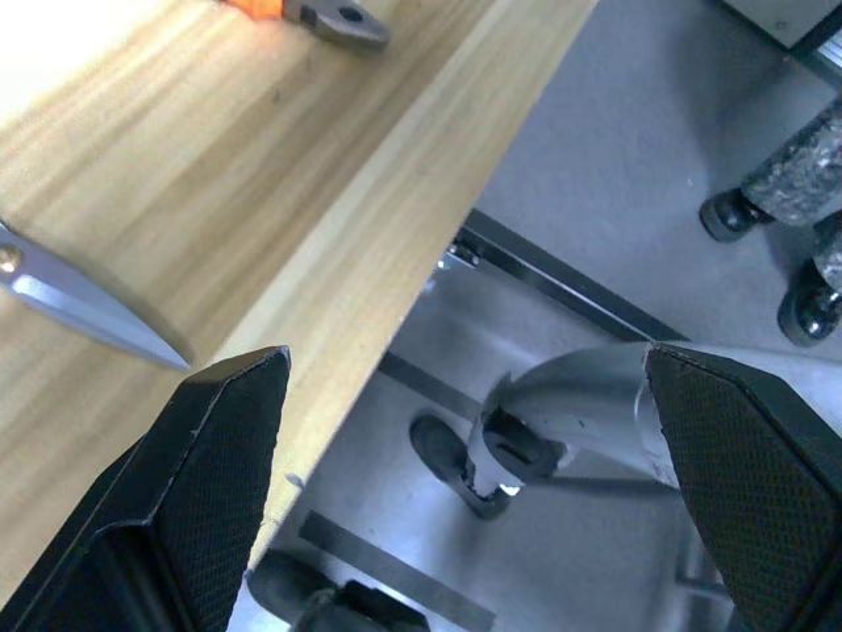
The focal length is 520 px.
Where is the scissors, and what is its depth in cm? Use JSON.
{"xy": [40, 277], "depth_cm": 18.1}
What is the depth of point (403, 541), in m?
0.86
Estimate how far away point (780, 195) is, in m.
1.15
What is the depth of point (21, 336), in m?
0.18
